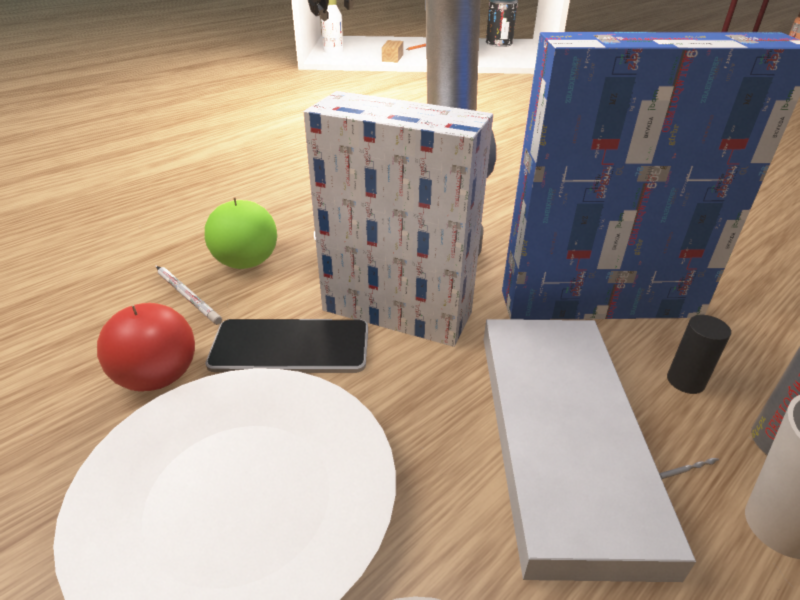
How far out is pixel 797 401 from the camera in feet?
1.235

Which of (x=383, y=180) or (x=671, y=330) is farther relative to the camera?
(x=671, y=330)

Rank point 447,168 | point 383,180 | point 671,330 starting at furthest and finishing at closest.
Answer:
1. point 671,330
2. point 383,180
3. point 447,168

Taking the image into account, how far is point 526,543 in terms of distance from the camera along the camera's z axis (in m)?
0.376

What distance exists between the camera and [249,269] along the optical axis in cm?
68.2

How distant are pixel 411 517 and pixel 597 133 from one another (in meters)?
0.353

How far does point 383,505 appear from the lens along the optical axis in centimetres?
40.6

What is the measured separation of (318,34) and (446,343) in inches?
50.66

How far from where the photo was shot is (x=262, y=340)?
56.7cm

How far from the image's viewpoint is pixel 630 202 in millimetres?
525

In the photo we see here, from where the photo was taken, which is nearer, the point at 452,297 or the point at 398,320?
the point at 452,297

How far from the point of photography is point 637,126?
481 mm

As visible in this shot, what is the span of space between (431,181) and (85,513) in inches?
14.38

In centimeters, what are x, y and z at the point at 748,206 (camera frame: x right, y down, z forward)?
(33.0, -8.9, 53.1)

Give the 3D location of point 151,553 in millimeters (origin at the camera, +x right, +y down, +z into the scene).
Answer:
(-174, 178, 393)

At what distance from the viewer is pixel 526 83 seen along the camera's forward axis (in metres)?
1.298

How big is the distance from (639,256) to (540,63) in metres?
0.215
